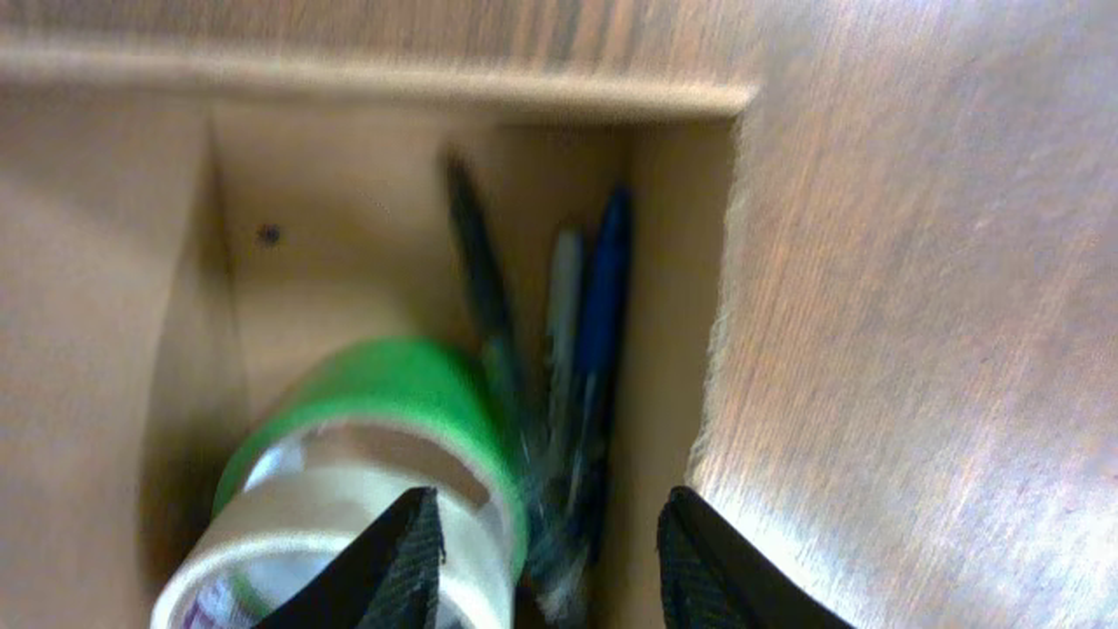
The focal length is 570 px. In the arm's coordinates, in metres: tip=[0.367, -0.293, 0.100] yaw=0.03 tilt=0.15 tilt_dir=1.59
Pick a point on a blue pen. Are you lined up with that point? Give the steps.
Blue pen: at (607, 280)
Going straight down, the gripper lands at: (558, 325)
Gap right in the picture ≈ 0.016 m
Gap up in the picture ≈ 0.017 m
Picture right, in the arm's axes = (cos(yaw), sin(yaw)) = (cos(0.03), sin(0.03)) = (1.000, 0.030)
Picture up, in the arm's axes = (-sin(yaw), cos(yaw)) = (-0.030, 1.000)
Move = gap right · picture right + gap up · picture up = 0.016 · (1.000, 0.030) + 0.017 · (-0.030, 1.000) = (0.015, 0.017) m
Goal = tip + move = (0.367, -0.293) + (0.015, 0.017) = (0.382, -0.276) m
Distance to move = √(0.015² + 0.017²) = 0.023 m
Lined up (within 0.02 m)? 0.023 ≥ 0.02, so no
